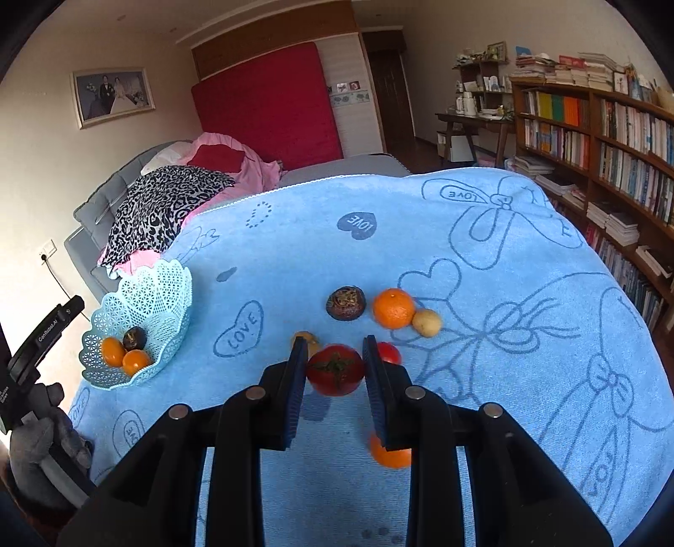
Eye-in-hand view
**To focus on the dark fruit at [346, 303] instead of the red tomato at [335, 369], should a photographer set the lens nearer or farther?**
farther

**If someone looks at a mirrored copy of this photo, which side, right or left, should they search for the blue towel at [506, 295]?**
left

